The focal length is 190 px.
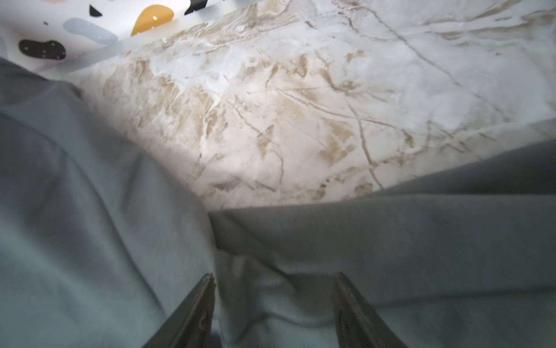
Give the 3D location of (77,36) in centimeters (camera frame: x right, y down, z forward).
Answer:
(-22.0, -14.2, 21.7)

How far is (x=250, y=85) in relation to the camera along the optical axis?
0.509 ft

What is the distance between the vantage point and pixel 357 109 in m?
0.133

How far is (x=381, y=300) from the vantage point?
0.102 metres

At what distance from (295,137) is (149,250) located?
11.8 centimetres

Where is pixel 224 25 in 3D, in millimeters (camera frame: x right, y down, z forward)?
(-44, -121, 171)

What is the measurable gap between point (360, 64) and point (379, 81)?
1.8 cm

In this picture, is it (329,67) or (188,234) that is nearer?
(188,234)

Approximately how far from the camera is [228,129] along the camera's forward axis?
0.501ft

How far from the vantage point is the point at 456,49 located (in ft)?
0.411

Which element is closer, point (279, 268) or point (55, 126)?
point (279, 268)

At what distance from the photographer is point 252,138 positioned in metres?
0.147

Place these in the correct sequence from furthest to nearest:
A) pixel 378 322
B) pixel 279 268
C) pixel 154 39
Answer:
1. pixel 154 39
2. pixel 279 268
3. pixel 378 322

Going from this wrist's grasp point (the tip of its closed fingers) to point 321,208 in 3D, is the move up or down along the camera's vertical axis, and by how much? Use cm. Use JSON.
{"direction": "up", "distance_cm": 2.9}

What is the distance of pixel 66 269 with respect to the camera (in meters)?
0.123

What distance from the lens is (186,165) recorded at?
0.156 metres

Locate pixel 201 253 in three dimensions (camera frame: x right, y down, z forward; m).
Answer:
(-0.044, 0.046, 0.117)

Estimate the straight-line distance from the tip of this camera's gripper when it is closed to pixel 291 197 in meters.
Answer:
0.053

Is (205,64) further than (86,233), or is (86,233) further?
(205,64)

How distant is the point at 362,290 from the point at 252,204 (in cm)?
8.1

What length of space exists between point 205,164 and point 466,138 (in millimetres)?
173

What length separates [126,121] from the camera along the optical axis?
0.580 ft

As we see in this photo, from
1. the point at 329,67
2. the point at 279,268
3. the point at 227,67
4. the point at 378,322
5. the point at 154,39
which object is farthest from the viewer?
the point at 154,39

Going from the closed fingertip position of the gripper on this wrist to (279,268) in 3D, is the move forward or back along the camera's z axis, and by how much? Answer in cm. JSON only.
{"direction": "forward", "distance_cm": 2.3}

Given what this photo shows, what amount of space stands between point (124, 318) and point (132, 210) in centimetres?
6.2

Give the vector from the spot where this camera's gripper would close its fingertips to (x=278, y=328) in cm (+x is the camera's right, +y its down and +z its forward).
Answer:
(0.3, 3.2, 1.6)
